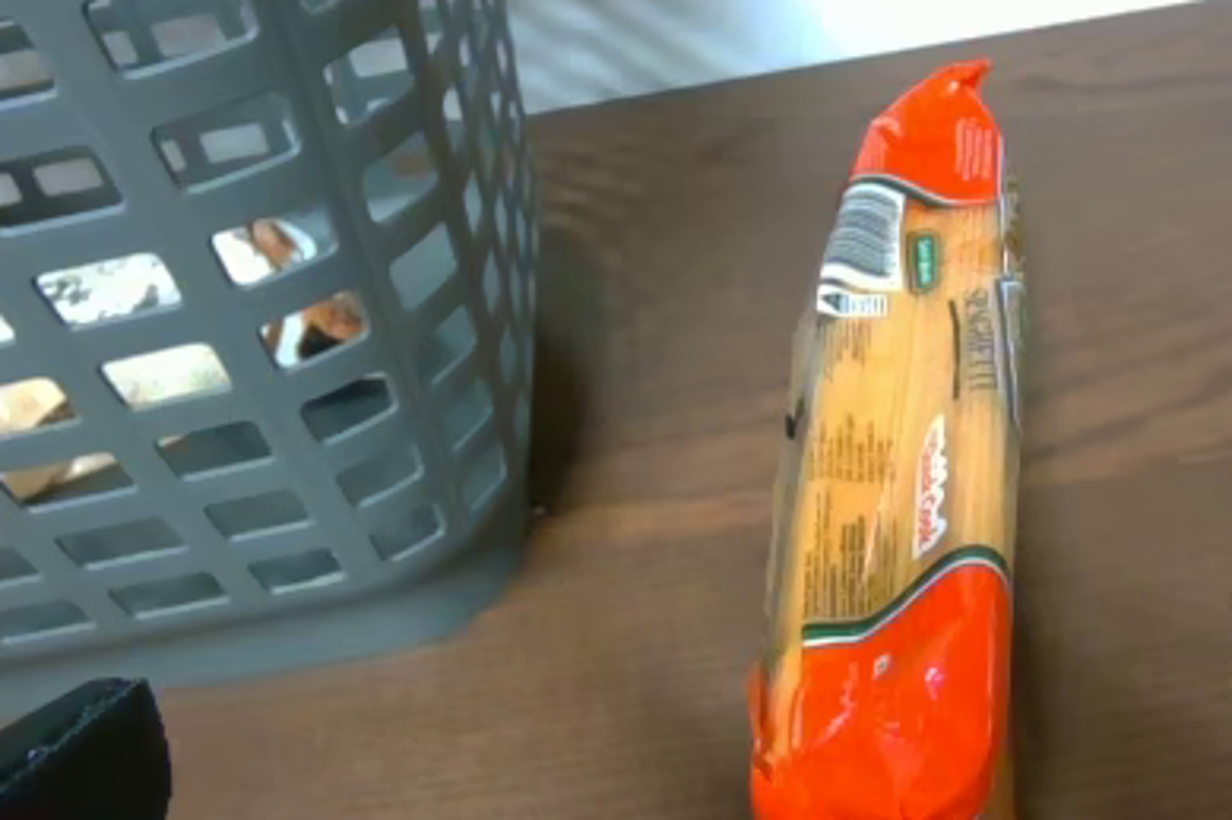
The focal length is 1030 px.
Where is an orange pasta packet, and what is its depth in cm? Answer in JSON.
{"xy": [882, 679], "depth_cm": 20.2}
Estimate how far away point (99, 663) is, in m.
0.282
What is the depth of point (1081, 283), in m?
0.388
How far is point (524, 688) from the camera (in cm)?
28.4
